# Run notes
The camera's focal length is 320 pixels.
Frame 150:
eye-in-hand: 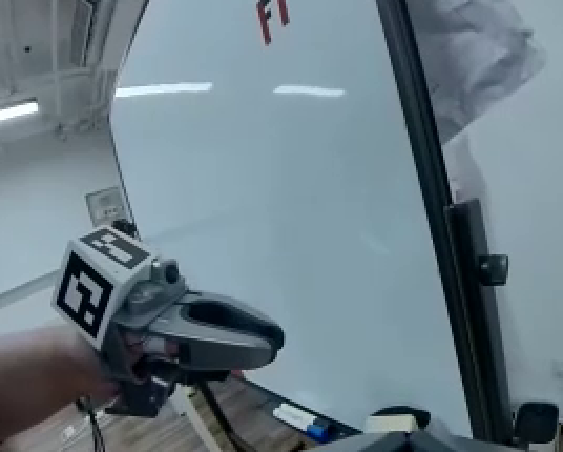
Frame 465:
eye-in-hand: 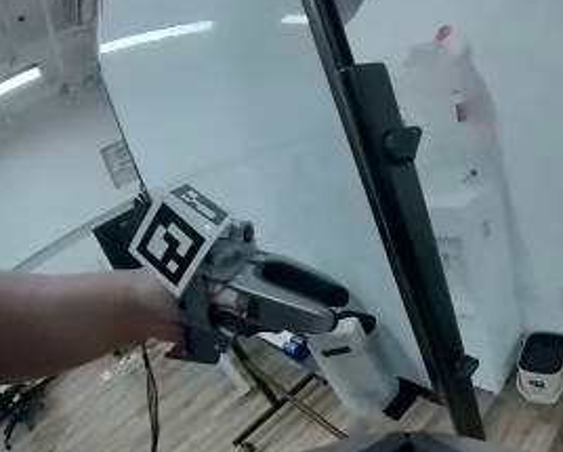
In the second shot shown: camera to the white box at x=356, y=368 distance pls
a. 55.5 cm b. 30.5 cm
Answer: b
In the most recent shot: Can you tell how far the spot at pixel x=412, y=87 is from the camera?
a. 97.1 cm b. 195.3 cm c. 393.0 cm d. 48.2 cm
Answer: a
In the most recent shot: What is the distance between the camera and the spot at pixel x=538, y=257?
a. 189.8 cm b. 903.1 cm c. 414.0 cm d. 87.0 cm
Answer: d
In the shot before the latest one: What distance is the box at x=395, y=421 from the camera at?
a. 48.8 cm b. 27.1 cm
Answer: b
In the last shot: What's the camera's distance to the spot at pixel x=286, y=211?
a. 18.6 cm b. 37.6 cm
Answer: b
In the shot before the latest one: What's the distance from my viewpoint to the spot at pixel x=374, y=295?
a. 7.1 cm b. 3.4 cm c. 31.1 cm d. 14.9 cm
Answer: c
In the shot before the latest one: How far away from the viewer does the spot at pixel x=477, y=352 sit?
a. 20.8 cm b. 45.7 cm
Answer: a
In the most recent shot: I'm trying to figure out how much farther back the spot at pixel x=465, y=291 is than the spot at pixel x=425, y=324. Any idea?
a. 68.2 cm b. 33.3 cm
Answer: a
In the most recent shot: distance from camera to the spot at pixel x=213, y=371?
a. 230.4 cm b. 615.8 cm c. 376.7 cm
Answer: a
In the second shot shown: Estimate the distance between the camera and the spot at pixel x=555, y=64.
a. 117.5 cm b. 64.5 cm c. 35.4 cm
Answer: b
